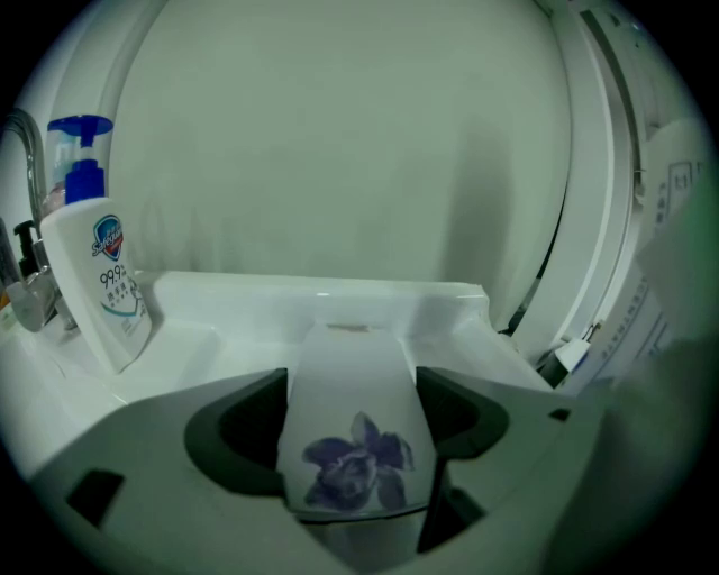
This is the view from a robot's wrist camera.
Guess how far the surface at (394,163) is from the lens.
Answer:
11.0 in
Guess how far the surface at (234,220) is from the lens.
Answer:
10.3 in
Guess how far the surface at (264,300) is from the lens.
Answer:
5.1 in
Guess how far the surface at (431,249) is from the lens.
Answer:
15.1 in
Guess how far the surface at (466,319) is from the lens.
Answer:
6.7 in
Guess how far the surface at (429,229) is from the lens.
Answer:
14.1 in
